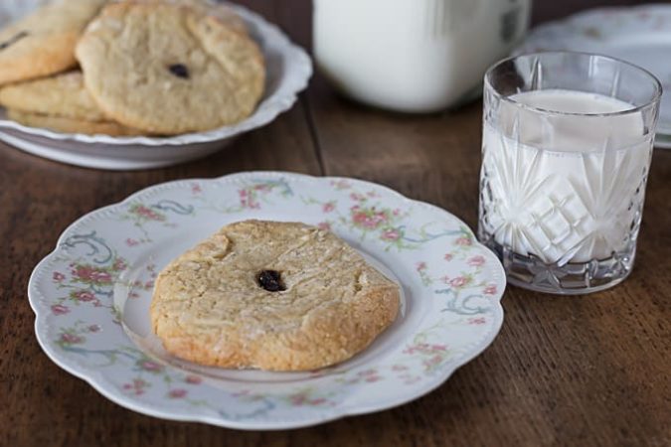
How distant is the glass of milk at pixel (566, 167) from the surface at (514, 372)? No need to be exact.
approximately 88 millimetres
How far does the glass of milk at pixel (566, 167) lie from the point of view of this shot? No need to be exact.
approximately 609 millimetres
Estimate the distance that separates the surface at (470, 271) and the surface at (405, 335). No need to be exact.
approximately 46 millimetres
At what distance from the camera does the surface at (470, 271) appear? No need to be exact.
approximately 608 millimetres
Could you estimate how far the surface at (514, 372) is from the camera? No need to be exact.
approximately 583 millimetres
